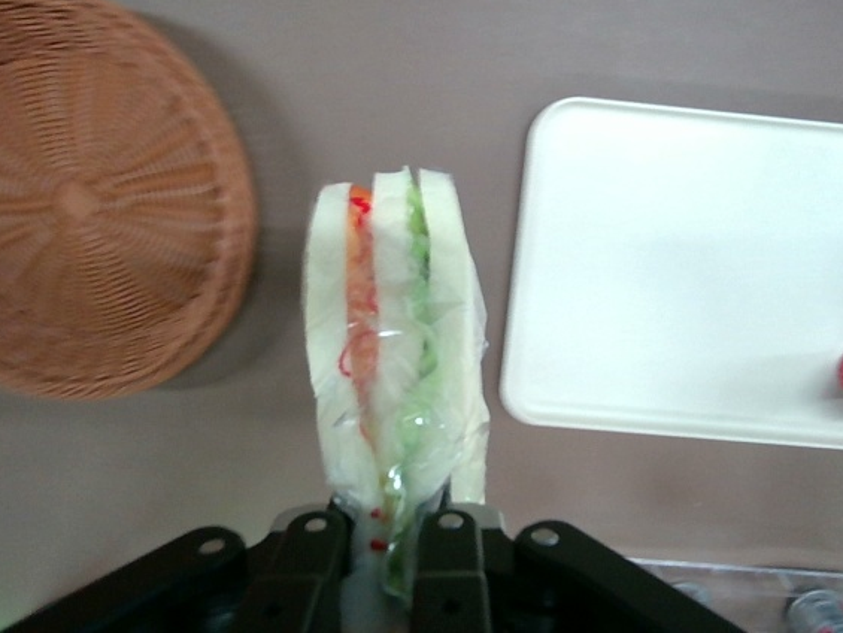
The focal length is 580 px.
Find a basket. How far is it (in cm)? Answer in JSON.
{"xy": [96, 184], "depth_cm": 43.9}
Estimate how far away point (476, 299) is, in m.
0.145
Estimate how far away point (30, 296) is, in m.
0.459
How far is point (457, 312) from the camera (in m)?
0.132
